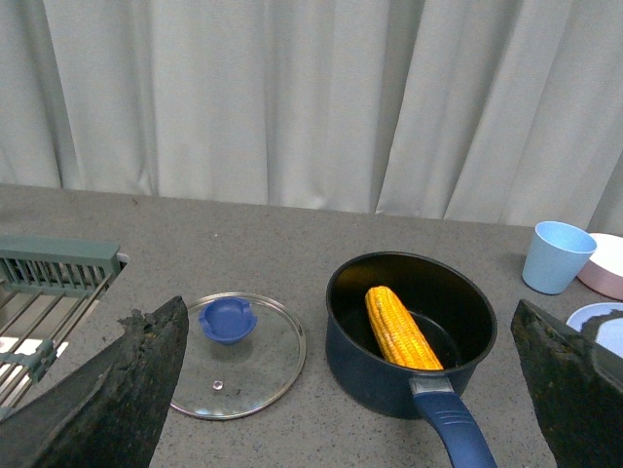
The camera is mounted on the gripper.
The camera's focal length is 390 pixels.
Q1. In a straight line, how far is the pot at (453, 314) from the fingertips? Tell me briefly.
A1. Close to 389 millimetres.

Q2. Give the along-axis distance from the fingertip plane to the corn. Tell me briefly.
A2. 201 millimetres more.

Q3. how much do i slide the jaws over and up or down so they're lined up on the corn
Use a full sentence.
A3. 81 millimetres to the right and 215 millimetres down should do it.

